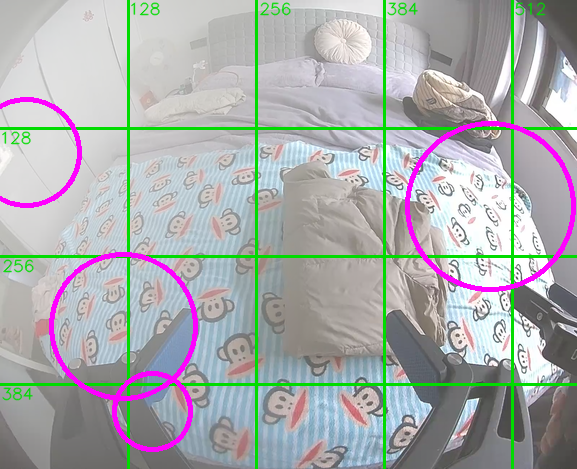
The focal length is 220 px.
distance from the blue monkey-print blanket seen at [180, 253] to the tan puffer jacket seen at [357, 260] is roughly 14.9 inches
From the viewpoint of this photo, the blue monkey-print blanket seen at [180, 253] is 18.3 inches away.
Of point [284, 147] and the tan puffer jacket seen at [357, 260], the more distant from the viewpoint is point [284, 147].
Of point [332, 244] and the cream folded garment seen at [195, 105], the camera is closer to point [332, 244].
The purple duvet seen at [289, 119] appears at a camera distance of 28.3 inches.
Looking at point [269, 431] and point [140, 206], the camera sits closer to point [269, 431].
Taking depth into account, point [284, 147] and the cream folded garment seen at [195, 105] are 20.3 inches apart.
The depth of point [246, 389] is 12.1 inches.
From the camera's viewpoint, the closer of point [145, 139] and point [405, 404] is point [405, 404].
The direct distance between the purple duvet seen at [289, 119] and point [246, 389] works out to 31.8 inches.
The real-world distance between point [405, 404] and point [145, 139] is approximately 46.7 inches.
